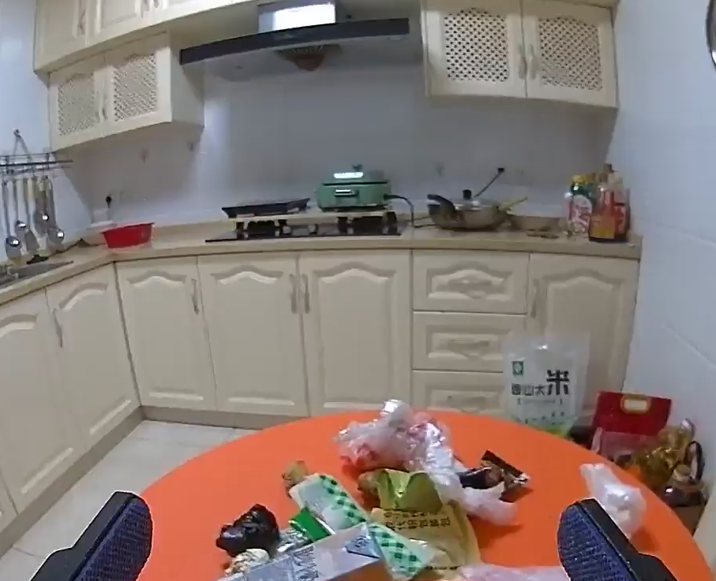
pixel column 332, row 127 camera distance:
2.1 m
pixel column 334, row 375 / pixel column 526, row 45 distance:
1.5 m
distant one of pixel column 448, row 549, pixel column 678, row 251:
Pixel column 678, row 251
est. distance pixel column 332, row 127 to pixel column 448, row 549:
2.0 m
